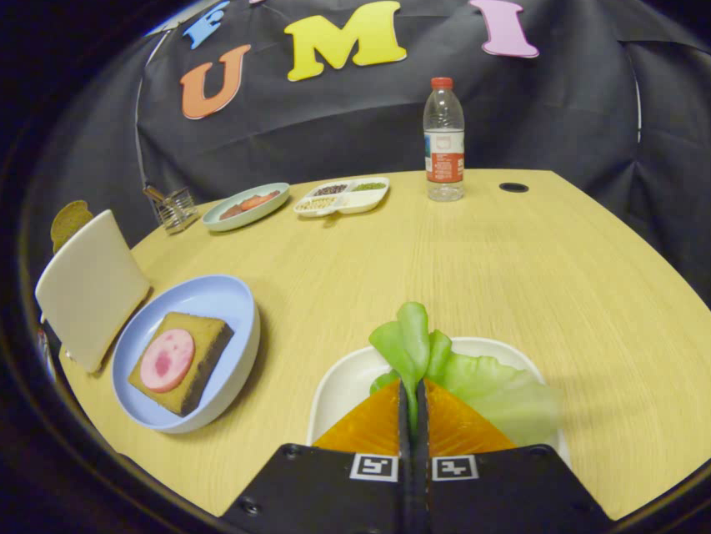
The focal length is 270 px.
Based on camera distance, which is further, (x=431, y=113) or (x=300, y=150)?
(x=300, y=150)

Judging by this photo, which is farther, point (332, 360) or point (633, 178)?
point (633, 178)

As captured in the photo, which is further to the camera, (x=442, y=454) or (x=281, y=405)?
(x=281, y=405)

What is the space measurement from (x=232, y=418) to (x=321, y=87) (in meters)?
0.842

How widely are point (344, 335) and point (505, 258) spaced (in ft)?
0.616

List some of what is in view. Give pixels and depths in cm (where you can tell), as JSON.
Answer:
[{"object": "bottle", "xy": [444, 141], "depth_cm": 34.9}, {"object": "leafy greens", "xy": [467, 370], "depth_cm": 14.3}, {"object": "blue plate", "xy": [237, 312], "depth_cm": 24.6}, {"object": "pink round slice", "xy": [167, 360]}, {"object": "pale toaster", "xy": [90, 287]}, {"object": "divided dish", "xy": [344, 197], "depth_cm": 47.9}]

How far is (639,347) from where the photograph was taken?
105mm

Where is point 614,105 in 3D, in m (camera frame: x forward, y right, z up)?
(0.331, 0.681, 0.562)

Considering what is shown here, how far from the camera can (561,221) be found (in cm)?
30.2

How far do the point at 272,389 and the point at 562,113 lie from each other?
906 mm

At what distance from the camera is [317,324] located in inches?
8.89

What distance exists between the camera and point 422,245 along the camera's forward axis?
308 mm

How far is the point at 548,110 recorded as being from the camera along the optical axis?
18.71 inches

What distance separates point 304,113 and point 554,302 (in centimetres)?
80.8

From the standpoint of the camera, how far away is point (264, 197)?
56.7 cm

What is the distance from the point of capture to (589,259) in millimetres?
214

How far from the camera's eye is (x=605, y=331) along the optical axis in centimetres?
13.4

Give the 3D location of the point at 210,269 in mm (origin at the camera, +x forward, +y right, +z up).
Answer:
(375, -232, -3)
